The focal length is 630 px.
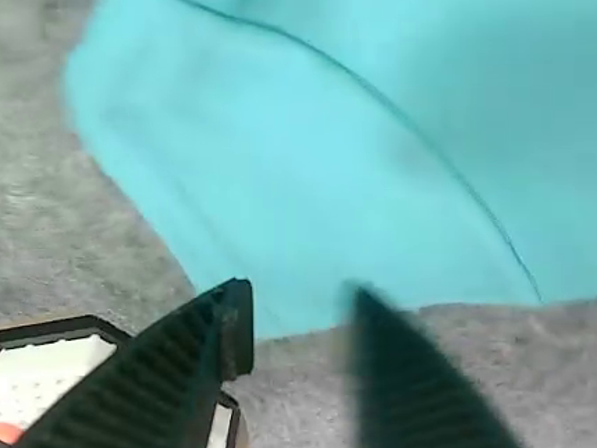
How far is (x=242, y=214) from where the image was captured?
195 mm

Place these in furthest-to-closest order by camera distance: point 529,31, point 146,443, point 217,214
1. point 217,214
2. point 529,31
3. point 146,443

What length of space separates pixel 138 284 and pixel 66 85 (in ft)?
0.259

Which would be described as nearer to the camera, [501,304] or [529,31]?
[529,31]

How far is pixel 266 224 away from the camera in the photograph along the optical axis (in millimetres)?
196

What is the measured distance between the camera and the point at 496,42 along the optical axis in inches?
5.87

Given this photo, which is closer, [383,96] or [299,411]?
[383,96]

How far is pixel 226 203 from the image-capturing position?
0.192 meters

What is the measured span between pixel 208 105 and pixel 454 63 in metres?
0.065

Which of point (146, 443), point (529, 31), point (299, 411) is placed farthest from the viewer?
point (299, 411)

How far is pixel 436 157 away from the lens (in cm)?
17.2

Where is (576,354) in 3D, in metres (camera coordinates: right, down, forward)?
(0.094, 0.044, 0.221)

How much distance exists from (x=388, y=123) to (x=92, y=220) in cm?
10.1

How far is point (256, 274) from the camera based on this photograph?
8.33 inches

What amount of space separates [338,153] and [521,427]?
144 mm

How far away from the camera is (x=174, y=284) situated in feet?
0.723

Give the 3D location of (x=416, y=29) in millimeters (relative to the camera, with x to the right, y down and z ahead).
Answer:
(28, -46, 149)

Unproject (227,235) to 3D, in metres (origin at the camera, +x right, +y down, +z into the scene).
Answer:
(-0.023, 0.004, 0.201)

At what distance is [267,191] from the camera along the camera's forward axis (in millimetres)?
187

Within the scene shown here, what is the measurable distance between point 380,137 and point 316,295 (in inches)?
2.66

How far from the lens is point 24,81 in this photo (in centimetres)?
17.1

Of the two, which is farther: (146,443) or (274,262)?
(274,262)

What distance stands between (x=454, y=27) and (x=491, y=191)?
0.051 metres
